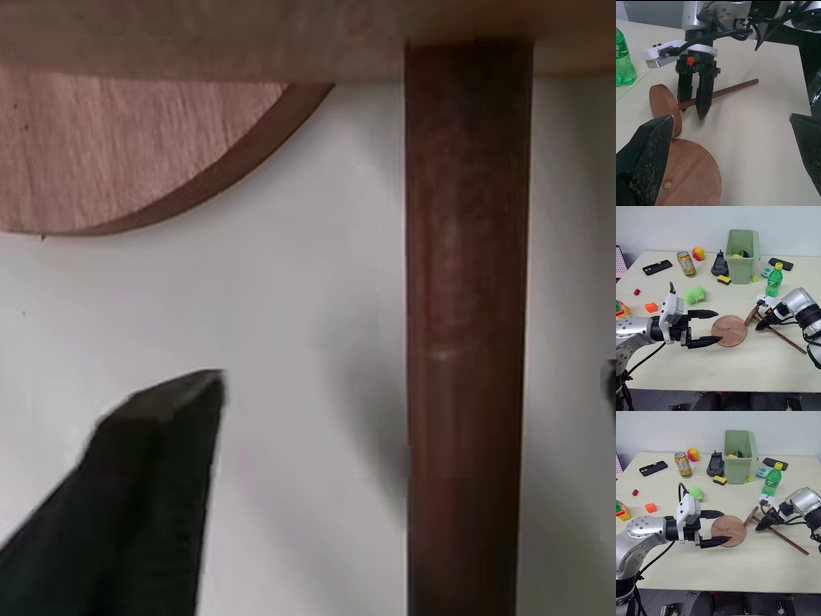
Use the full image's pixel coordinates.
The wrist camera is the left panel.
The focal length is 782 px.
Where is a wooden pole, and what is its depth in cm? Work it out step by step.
Pixel: (468, 421)
Edge pixels: (409, 417), (521, 417)
Size in the image = 521 - 409 = 112 px
Real size ≈ 1.2 cm
Distance from the camera = focal length · real size / size in the image = 782 · 1.2 / 112 = 8.4 cm
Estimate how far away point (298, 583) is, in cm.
13.1
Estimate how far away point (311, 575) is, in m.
0.13
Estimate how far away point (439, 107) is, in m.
0.07
